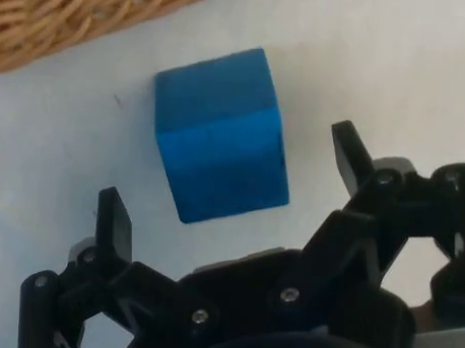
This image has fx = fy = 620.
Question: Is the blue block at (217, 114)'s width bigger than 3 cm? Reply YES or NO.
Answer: YES

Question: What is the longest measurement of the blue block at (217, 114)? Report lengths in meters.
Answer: 0.067

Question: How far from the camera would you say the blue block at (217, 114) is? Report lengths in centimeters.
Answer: 23.9

